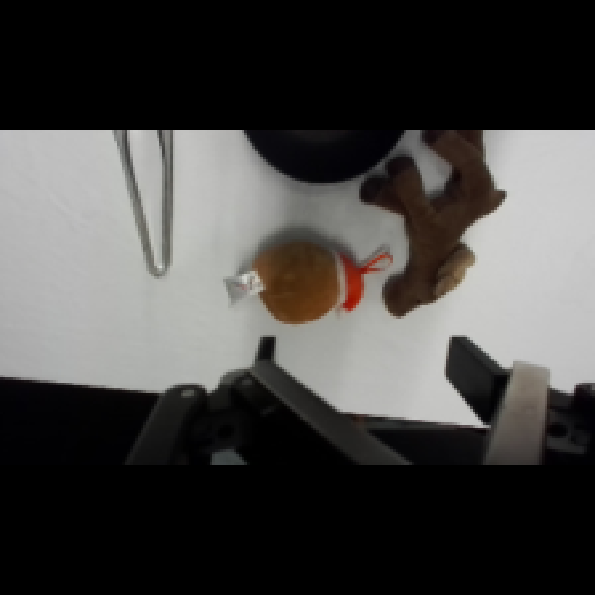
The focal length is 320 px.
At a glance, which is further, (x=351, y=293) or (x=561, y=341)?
(x=561, y=341)

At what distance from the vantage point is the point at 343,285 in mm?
375

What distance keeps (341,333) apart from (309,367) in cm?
7.3

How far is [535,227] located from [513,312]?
0.118 meters

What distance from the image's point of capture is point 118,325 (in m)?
0.452

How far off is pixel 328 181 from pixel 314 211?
6.8 centimetres

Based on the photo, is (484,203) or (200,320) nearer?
(484,203)

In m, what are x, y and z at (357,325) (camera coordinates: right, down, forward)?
(0.083, 0.034, 0.456)

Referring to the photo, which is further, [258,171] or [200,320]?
[200,320]

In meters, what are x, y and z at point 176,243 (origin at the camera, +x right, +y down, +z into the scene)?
(-0.156, -0.075, 0.411)

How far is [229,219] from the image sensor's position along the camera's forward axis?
1.315ft

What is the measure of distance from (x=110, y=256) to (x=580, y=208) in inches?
23.59

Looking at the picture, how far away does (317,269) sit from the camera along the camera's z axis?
0.357m

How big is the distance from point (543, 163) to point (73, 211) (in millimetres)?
571

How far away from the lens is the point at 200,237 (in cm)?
40.9

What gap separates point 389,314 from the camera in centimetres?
45.1

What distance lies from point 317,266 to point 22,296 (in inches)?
15.89

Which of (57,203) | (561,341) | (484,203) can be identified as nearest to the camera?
(484,203)

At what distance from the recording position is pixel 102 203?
392 mm

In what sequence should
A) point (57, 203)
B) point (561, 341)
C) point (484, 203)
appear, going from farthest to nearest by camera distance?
point (561, 341) → point (57, 203) → point (484, 203)

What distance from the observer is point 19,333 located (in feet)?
1.496

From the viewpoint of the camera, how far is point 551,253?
42.1 cm

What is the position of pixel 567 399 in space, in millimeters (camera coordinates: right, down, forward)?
(87, 32, 104)
